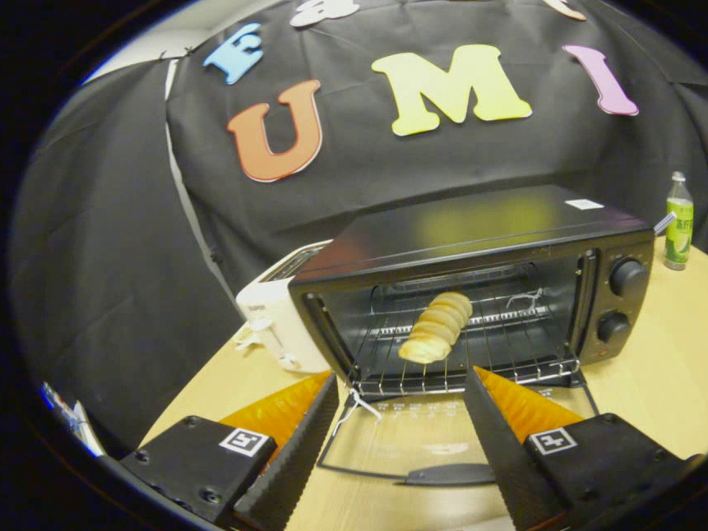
Determine whether pixel <372, 94> is positioned farther from the camera than pixel <481, 205>.
Answer: Yes
From this vantage point, how far off is pixel <614, 333> in millimetres? Leave out the unit.
Answer: 138
Depth to pixel <294, 264>, please. In millimetres, please. Leave out the unit.
Answer: 419
How far into the scene is pixel <420, 181>, counting from the camera in millimetres? Leave out the unit.
Answer: 559
Of the two, pixel <520, 219> and pixel <575, 158>, which is closest to the camera?
Answer: pixel <520, 219>
